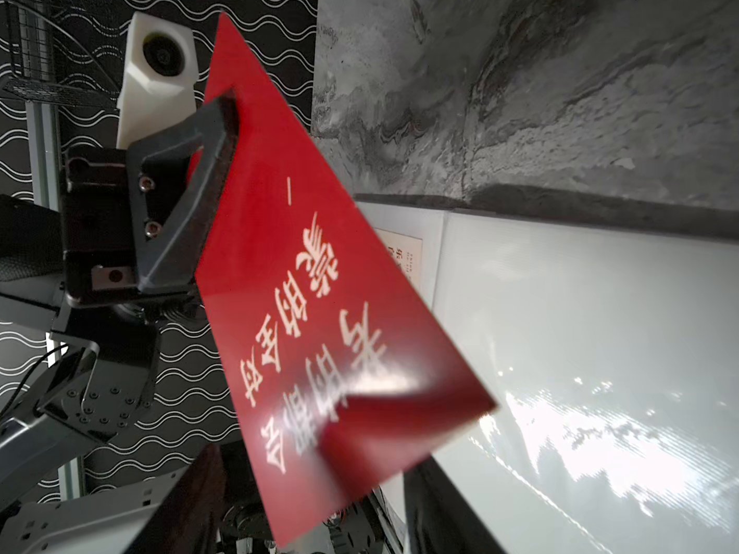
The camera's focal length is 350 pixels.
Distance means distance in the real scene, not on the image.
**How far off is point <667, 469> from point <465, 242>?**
0.116 m

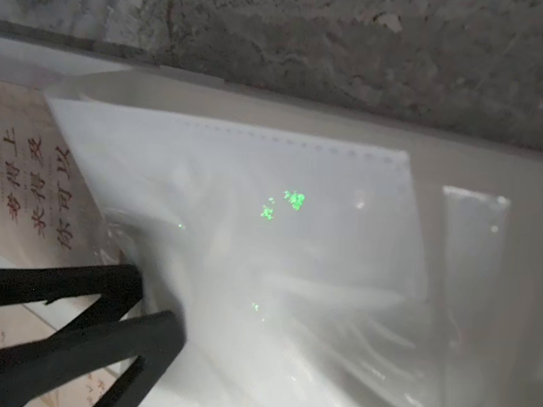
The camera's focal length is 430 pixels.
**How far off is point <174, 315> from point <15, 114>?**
0.149 m

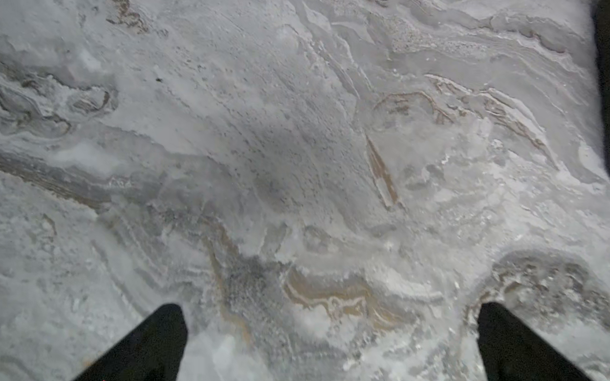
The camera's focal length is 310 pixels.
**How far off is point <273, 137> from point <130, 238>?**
0.101 m

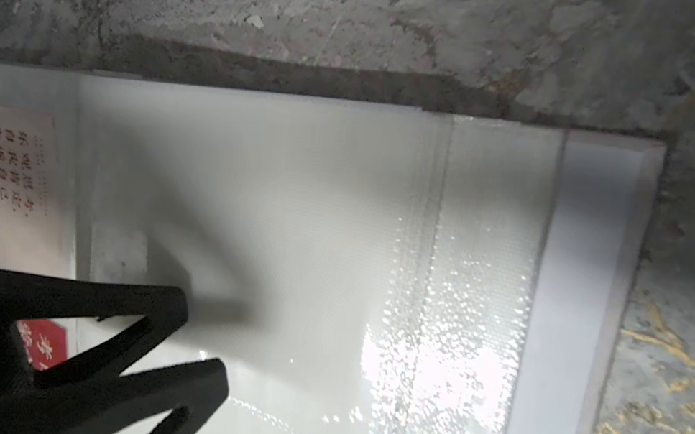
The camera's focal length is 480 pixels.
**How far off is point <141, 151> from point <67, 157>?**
0.062 m

